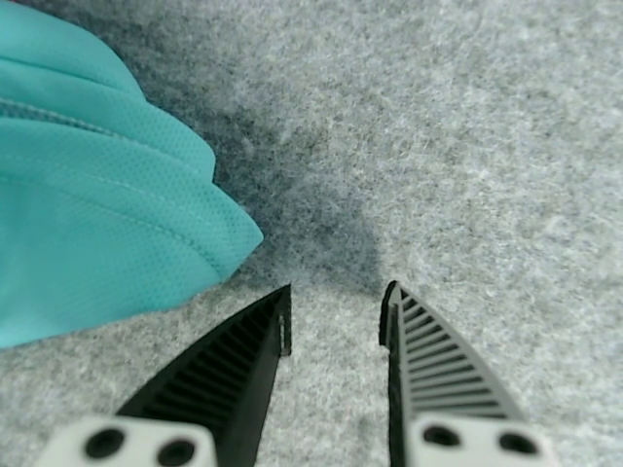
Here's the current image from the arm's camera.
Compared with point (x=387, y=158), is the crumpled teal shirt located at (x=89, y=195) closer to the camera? yes
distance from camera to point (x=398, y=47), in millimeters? Close to 124 mm.
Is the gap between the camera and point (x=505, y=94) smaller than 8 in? yes
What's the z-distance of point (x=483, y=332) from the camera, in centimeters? Depth: 13.3 cm.
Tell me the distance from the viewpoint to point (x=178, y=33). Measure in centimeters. The depth is 12.2 cm.
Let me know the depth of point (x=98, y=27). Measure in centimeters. Approximately 12.1 cm.
